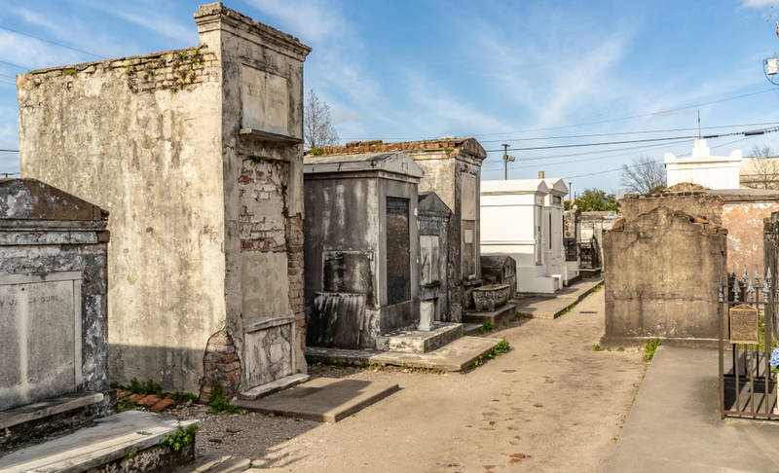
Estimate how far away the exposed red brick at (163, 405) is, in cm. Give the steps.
Edge pixels: (150, 410), (174, 399)
Real size ≈ 28.1 cm
Apparent size = √((174 - 150)² + (410 - 399)²) = 26 px
Focal length ≈ 600 px
Distance = focal length × real size / apparent size = 600 × 28.1 / 26 = 648.5 cm
